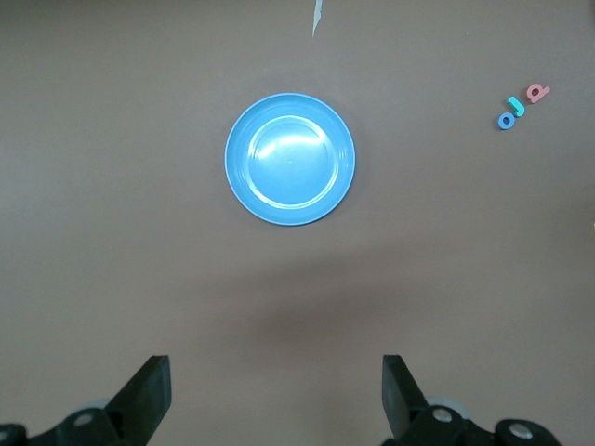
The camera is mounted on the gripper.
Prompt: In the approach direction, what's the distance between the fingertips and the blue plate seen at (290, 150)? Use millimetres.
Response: 409

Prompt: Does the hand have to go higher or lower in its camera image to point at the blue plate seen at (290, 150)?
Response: up

